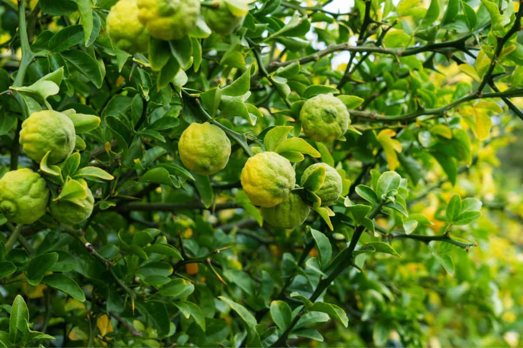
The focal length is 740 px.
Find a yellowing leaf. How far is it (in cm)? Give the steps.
Location: (389, 147)
Edge pixels: (385, 129), (395, 168)
Apparent size = sqrt((395 - 385)^2 + (168 - 129)^2) = 40 px
Physical size: about 4.2 cm
Depth = focal length * physical size / apparent size = 740 * 4.2 / 40 = 77.7 cm
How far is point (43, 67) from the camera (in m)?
0.60
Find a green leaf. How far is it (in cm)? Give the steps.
Location: (39, 89)
Edge pixels: (9, 88), (59, 89)
Apparent size = sqrt((59 - 9)^2 + (89 - 88)^2) = 50 px
Physical size: about 3.5 cm
Depth = focal length * physical size / apparent size = 740 * 3.5 / 50 = 51.8 cm
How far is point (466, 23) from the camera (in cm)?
70.4
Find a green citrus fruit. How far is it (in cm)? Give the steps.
Location: (267, 179)
Edge pixels: (265, 207), (270, 152)
Apparent size = sqrt((270 - 265)^2 + (207 - 152)^2) = 55 px
Physical size: about 4.0 cm
Depth = focal length * physical size / apparent size = 740 * 4.0 / 55 = 53.8 cm
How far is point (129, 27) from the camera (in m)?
0.48
